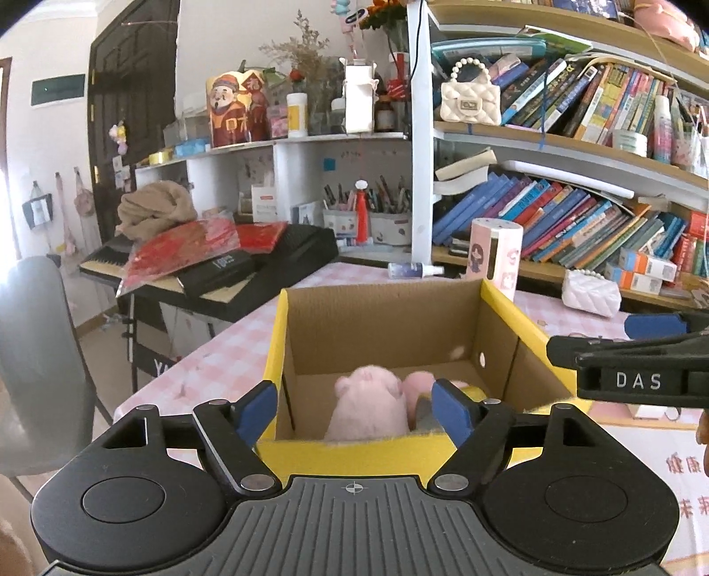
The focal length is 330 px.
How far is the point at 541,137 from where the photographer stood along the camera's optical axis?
1.623 feet

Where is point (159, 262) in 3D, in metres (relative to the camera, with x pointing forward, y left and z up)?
(0.723, 0.497, 0.110)

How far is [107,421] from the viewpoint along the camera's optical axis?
90.3cm

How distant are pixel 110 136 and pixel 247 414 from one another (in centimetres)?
212.8

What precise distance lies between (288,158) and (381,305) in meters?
0.670

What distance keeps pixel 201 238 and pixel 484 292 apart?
0.727 metres

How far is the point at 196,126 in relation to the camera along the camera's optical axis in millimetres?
918

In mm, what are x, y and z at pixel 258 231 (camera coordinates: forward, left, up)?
(801, 250, 189)

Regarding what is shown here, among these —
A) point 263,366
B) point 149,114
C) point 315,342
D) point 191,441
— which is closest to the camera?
point 191,441

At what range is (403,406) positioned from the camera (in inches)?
9.45

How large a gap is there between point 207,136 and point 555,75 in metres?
1.039

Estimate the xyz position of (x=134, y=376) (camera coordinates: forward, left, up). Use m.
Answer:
(1.136, 0.932, -0.297)

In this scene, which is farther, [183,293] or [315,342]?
[183,293]

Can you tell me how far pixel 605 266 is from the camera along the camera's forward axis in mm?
581

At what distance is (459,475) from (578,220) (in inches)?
28.81

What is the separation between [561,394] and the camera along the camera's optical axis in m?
0.224

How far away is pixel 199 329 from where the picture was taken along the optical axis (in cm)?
121.6

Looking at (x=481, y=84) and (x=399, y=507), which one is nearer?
(x=399, y=507)

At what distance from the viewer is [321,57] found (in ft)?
2.281

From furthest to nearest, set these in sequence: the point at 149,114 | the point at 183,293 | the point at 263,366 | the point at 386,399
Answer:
the point at 149,114, the point at 183,293, the point at 263,366, the point at 386,399

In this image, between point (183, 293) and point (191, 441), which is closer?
point (191, 441)

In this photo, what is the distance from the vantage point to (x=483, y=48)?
479 mm

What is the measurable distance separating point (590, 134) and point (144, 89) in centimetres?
192.4
